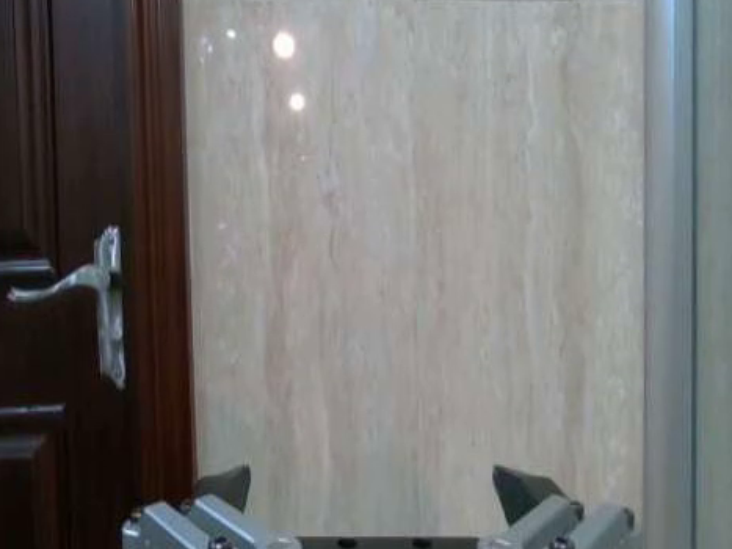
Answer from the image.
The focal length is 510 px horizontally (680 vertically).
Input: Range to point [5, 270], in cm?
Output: 61.7 cm.
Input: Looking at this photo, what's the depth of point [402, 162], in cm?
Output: 56.7 cm.
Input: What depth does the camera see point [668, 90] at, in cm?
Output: 57.4 cm.
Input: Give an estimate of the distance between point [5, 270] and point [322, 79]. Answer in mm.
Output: 438 mm.
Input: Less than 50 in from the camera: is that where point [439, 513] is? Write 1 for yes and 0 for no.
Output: 1
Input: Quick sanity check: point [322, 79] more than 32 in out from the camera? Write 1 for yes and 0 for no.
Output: 0
